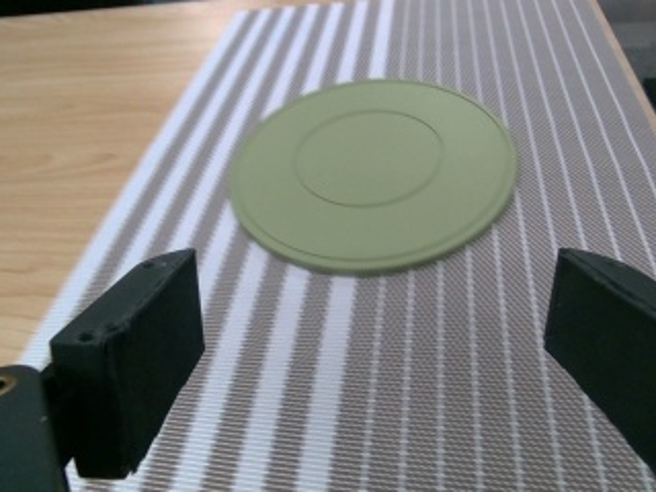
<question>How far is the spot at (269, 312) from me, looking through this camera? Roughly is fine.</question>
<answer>Around 202 mm</answer>
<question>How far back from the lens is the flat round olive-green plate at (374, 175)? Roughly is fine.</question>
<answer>Around 242 mm</answer>
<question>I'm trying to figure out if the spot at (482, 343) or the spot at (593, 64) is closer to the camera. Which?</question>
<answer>The spot at (482, 343)</answer>
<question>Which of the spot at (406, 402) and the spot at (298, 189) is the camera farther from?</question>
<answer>The spot at (298, 189)</answer>
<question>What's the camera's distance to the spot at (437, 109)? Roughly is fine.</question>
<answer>Around 272 mm</answer>
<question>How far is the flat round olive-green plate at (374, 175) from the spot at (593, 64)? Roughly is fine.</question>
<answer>Around 174 mm</answer>
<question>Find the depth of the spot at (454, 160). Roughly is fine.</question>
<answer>Around 241 mm</answer>
